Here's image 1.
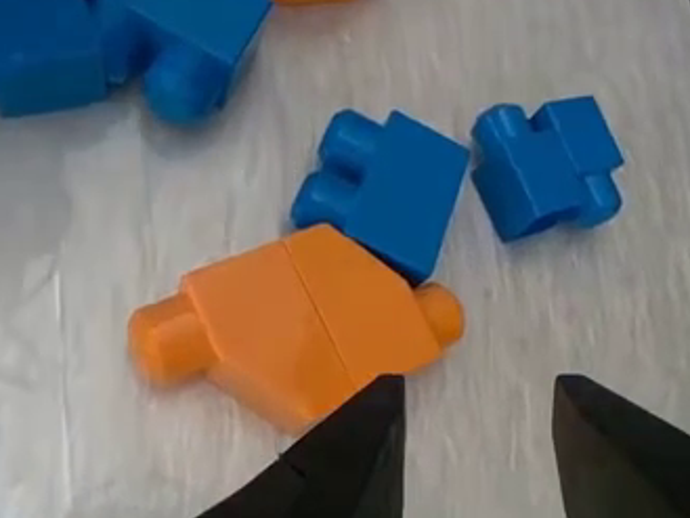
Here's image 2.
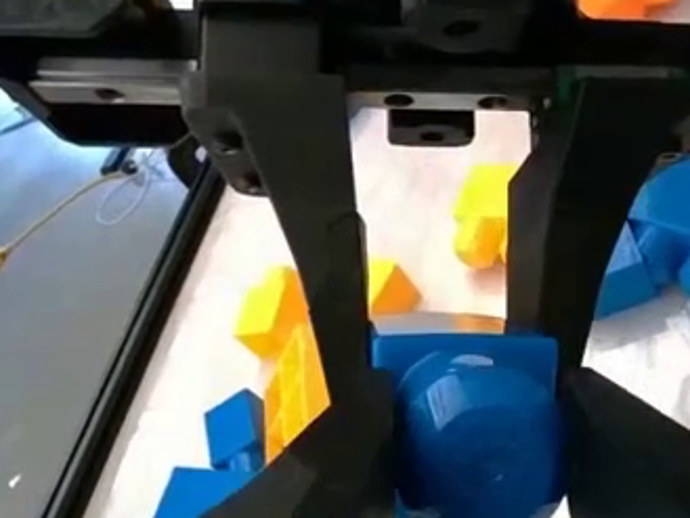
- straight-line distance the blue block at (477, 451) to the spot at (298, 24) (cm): 8
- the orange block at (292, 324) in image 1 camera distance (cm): 23
